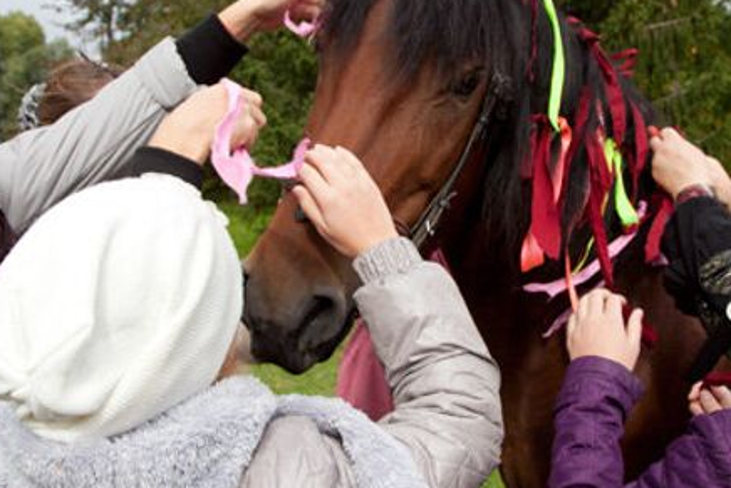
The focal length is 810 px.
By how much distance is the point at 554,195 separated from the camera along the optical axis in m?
2.20

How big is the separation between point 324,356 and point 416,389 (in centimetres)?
53

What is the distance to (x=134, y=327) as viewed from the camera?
1.10 meters

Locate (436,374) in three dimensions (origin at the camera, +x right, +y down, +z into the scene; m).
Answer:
(0.12, 0.22, 1.38)

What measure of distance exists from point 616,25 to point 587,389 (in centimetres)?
955

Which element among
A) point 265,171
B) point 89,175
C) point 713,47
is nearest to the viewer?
point 265,171

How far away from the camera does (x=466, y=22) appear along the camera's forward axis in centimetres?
207

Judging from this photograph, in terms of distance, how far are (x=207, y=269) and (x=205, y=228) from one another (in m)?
0.07

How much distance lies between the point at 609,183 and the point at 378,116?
0.71 meters

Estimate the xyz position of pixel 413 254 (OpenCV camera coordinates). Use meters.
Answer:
(0.09, 0.02, 1.49)

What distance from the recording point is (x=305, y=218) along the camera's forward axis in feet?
6.28

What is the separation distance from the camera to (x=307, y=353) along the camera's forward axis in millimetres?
1845

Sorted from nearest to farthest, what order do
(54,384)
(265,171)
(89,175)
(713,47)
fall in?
1. (54,384)
2. (265,171)
3. (89,175)
4. (713,47)

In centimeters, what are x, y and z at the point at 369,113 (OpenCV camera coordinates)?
(1, -33, 202)

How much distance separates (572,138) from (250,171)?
0.96 meters

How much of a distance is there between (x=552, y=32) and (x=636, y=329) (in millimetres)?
987

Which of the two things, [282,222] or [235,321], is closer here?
[235,321]

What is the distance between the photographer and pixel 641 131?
2.36 m

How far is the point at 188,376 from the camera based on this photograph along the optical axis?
3.80 feet

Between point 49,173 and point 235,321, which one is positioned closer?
point 235,321

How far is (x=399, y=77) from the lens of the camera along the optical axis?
204cm

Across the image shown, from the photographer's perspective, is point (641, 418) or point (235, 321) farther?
point (641, 418)

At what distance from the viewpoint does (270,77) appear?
1187cm
